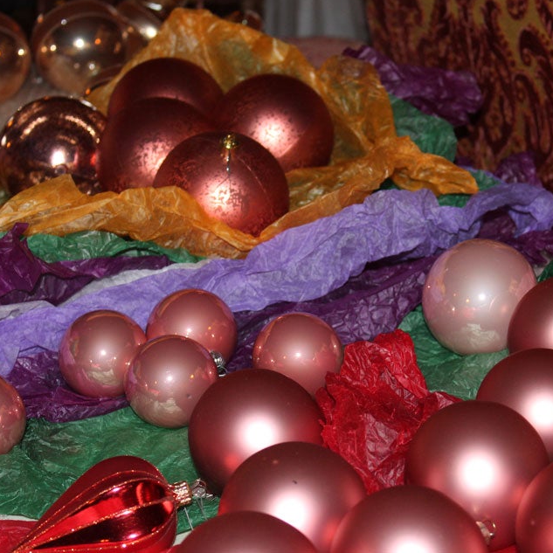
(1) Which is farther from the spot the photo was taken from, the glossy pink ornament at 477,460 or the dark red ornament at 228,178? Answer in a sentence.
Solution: Checking the glossy pink ornament at 477,460 against the dark red ornament at 228,178, the farther from the camera turns out to be the dark red ornament.
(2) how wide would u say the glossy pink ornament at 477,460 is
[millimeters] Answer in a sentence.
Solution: The estimated width of the glossy pink ornament at 477,460 is 68 millimeters.
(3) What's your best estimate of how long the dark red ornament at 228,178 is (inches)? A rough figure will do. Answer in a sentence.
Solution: At full length, the dark red ornament at 228,178 measures close to 4 inches.
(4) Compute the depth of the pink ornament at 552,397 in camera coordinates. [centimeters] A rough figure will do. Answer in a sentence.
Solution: The z-distance from the camera to the pink ornament at 552,397 is 94 centimeters.
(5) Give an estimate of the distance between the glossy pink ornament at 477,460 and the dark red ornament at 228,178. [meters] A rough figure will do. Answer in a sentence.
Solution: The segment joining the glossy pink ornament at 477,460 and the dark red ornament at 228,178 has a length of 0.40 meters.
